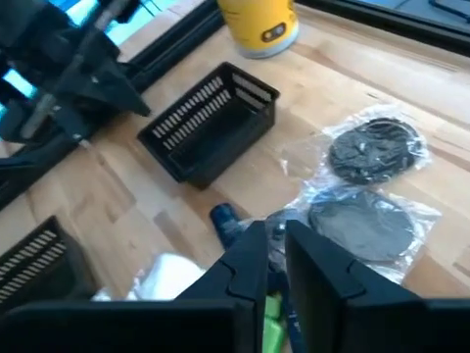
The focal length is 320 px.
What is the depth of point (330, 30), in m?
0.485
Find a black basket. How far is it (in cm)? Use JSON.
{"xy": [218, 119], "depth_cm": 44.4}
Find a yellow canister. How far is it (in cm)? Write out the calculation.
Location: (261, 21)
Endpoints: (230, 29), (298, 29)
Apparent span = 298 - 230 = 68 px
Actual span: about 10.3 cm
Distance = focal length * actual span / apparent span = 320 * 10.3 / 68 = 48.5 cm
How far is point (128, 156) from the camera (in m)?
0.471
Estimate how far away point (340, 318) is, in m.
0.060
